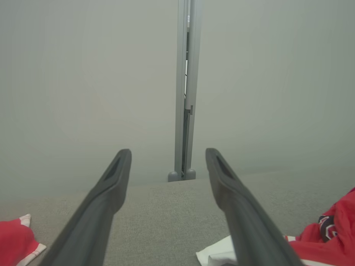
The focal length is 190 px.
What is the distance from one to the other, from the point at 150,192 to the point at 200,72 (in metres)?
0.445

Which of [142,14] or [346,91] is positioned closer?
[142,14]

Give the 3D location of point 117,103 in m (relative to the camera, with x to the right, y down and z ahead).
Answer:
(-0.199, -0.097, 0.622)

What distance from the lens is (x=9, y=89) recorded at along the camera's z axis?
1.769 ft

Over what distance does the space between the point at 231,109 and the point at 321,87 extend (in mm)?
389

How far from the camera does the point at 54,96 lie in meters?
0.573

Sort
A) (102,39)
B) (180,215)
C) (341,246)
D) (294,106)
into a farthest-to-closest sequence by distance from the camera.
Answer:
(294,106) → (102,39) → (180,215) → (341,246)

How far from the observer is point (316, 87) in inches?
29.96

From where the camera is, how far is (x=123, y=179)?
85 mm

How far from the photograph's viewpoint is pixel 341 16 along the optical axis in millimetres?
689

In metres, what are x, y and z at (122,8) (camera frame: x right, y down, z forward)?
(-0.158, -0.360, 0.545)

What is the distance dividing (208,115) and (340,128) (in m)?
0.638

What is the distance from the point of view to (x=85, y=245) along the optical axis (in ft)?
0.183

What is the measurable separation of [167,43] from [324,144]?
0.820 m

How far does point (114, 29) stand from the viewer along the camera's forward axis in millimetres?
556

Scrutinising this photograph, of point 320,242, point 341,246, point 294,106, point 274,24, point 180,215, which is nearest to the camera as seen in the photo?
point 341,246

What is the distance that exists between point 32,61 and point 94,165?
37.5cm

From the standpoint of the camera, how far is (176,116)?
0.681 meters

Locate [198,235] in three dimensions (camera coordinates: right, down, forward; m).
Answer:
(0.033, 0.160, 0.286)

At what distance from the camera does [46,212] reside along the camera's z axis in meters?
0.337

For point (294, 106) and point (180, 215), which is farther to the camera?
point (294, 106)

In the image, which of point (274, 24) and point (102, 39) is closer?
point (102, 39)

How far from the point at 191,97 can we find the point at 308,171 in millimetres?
426
